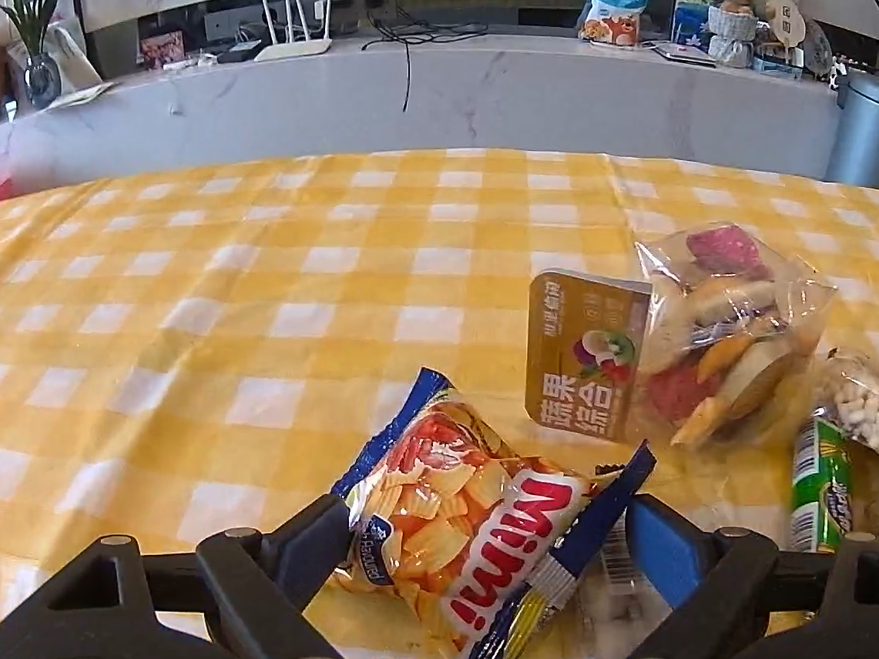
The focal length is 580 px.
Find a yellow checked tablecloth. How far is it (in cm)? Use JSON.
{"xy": [176, 286], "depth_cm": 29.3}
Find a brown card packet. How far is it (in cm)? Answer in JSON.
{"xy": [588, 356], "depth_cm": 19.3}
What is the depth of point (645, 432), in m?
0.205
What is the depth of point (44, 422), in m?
0.214
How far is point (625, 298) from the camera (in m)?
0.173
